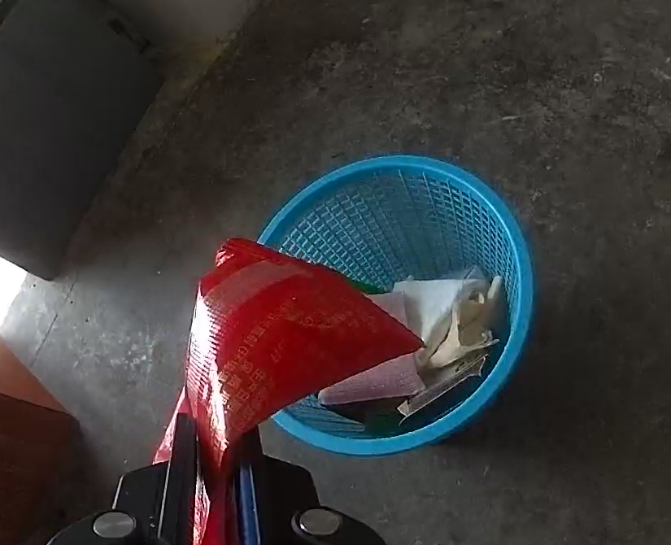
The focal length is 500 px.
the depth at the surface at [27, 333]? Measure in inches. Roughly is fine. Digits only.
36
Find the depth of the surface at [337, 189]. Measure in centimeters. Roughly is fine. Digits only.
46
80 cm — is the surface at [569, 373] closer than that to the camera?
Yep.
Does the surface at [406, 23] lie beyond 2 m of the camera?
Nope.
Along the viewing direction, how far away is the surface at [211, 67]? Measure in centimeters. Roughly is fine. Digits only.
101
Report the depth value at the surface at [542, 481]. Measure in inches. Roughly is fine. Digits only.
18
